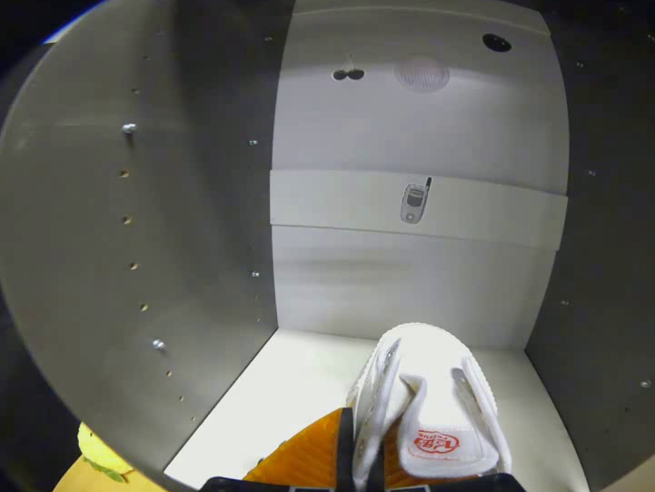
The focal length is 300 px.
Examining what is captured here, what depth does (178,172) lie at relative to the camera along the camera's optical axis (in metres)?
0.197

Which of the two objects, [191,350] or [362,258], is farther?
[362,258]

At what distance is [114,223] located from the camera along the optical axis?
0.144m

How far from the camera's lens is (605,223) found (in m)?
0.175

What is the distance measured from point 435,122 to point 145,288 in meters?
0.314

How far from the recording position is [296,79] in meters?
0.306

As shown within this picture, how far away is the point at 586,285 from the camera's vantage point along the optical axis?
19.7 cm

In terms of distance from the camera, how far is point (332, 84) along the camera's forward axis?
11.71 inches

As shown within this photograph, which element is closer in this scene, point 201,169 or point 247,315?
point 201,169

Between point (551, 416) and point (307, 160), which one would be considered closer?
point (551, 416)

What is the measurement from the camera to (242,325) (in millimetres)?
294

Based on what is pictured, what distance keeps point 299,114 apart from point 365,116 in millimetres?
77

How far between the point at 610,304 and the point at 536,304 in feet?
0.445

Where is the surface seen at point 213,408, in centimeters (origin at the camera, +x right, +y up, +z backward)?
(-11.1, -16.5, -22.1)

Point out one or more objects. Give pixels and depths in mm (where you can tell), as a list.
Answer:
- back panel [416,125]: 286 mm
- white shoe [433,388]
- open shoe cabinet [139,245]: 166 mm
- horizontal rail [337,203]: 325 mm
- cabinet floor [282,388]: 258 mm

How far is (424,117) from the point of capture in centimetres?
28.1

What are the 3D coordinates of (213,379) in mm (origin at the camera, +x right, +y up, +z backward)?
(-109, -135, -234)

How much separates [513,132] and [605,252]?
173 millimetres
